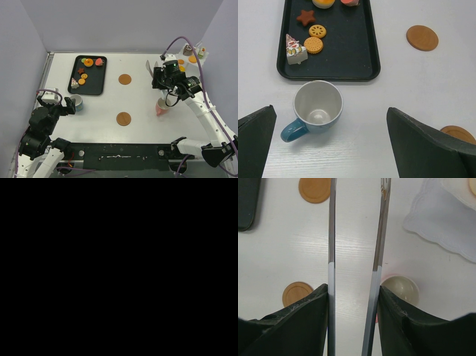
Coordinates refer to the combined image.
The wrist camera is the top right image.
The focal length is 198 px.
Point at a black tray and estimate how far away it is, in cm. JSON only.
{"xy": [360, 45], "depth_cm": 51.8}
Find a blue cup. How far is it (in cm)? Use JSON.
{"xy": [317, 104], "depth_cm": 39.6}
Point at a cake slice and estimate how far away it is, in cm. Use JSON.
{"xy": [295, 51], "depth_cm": 44.5}
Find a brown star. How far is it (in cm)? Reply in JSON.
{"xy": [305, 17], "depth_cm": 52.7}
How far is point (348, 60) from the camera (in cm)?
49.2
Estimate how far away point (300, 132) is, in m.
0.339
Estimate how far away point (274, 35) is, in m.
0.510
